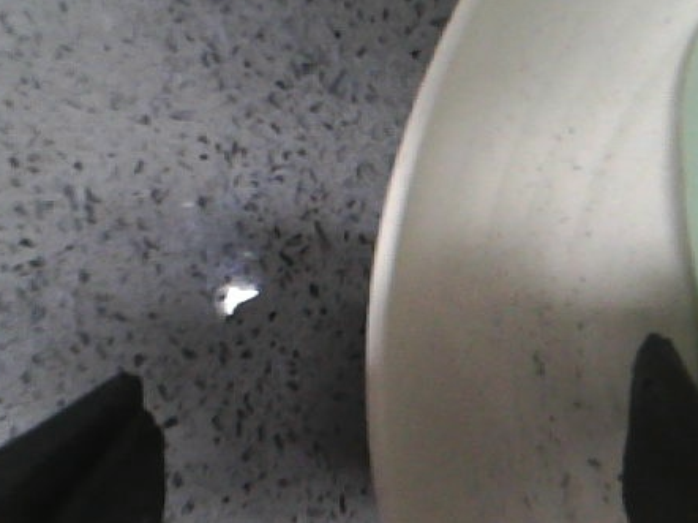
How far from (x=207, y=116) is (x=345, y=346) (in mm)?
50

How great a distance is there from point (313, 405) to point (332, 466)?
12 millimetres

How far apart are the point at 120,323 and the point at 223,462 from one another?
3.3 cm

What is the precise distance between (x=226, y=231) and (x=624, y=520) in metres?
0.090

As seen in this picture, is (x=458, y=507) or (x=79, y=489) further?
(x=458, y=507)

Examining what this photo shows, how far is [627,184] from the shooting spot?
132 millimetres

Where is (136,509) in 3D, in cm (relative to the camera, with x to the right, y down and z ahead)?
(-2.7, 3.2, 10.3)

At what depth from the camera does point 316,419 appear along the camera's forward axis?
0.148m

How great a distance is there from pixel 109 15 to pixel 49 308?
5.6 cm

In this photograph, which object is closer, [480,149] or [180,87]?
[480,149]

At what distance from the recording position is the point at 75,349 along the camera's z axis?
0.154 meters

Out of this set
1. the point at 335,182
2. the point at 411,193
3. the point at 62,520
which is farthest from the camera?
the point at 335,182

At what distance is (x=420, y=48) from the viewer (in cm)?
13.9

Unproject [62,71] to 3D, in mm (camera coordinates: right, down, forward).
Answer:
(-53, -35, 150)

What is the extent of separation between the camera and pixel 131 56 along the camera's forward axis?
5.79 inches

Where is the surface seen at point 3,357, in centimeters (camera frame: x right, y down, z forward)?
(-6.6, 1.9, 15.7)

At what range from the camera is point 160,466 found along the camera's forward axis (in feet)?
0.364

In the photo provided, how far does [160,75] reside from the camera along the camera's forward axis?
0.481 feet

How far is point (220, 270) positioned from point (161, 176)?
0.81 inches

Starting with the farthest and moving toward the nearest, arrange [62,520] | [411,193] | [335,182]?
[335,182], [411,193], [62,520]

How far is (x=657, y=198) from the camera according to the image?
13.2cm

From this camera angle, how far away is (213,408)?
0.151 meters
